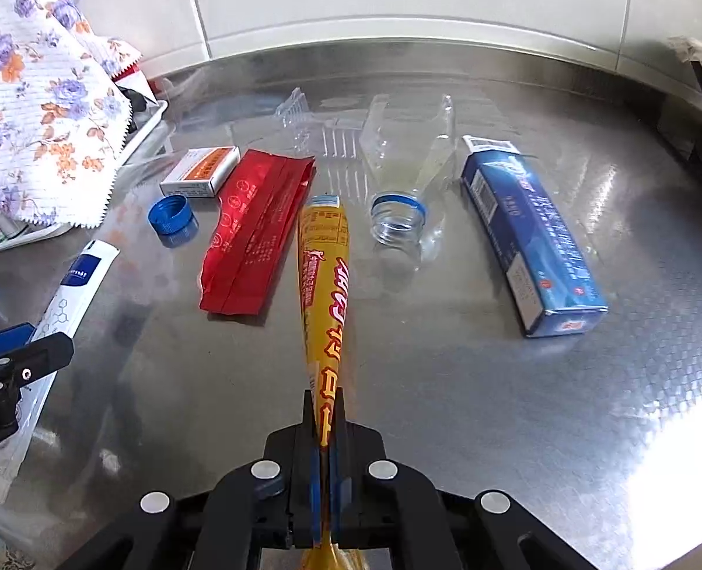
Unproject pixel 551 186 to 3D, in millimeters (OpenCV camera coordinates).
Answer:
(156, -78, 240)

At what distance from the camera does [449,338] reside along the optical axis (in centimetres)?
16.6

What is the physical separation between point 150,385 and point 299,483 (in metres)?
0.123

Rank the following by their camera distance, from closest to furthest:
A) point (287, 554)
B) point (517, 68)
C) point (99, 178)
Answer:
1. point (287, 554)
2. point (99, 178)
3. point (517, 68)

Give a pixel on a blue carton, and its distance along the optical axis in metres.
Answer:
(534, 240), 0.167 metres

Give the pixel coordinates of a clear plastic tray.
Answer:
(324, 129)

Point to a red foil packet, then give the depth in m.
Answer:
(251,234), 0.209 m

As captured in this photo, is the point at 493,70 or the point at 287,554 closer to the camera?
the point at 287,554

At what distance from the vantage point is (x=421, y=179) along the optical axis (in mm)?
187

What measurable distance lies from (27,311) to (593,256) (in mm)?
411

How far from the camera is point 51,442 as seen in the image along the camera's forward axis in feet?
0.439

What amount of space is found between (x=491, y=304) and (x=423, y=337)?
0.043 m

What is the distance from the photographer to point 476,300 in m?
0.179

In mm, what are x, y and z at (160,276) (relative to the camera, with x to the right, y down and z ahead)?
(-120, -7, 204)

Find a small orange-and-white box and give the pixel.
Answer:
(201, 170)

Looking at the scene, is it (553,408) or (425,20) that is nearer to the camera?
(553,408)

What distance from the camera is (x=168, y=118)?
15.02 inches

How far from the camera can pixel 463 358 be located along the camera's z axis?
15.9 centimetres

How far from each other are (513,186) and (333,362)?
0.158 metres

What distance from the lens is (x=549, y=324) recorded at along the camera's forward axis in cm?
15.0

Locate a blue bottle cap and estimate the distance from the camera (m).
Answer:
[172, 216], 0.219 m

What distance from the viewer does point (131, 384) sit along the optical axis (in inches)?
6.20

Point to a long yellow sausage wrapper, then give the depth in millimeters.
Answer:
(324,286), 125 millimeters
